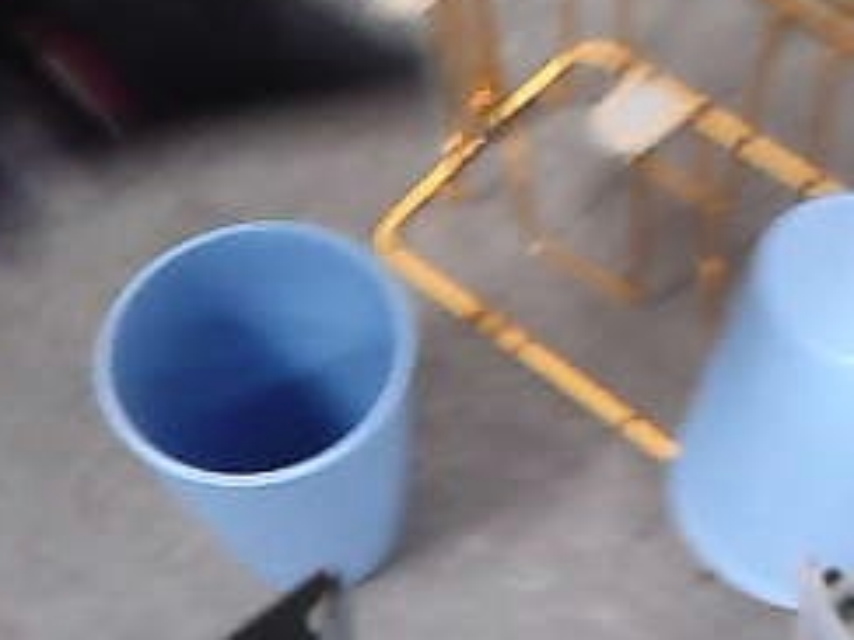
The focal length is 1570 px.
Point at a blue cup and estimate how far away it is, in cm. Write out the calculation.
Location: (260, 347)
Edge pixels: (255, 225), (255, 568)
Apparent size = 568 − 225 = 343 px
Real size ≈ 10.2 cm
Distance from the camera = focal length × real size ÷ apparent size = 1570 × 10.2 ÷ 343 = 46.7 cm
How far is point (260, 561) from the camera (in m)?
0.476
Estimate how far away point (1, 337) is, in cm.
55.1
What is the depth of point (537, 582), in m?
0.504
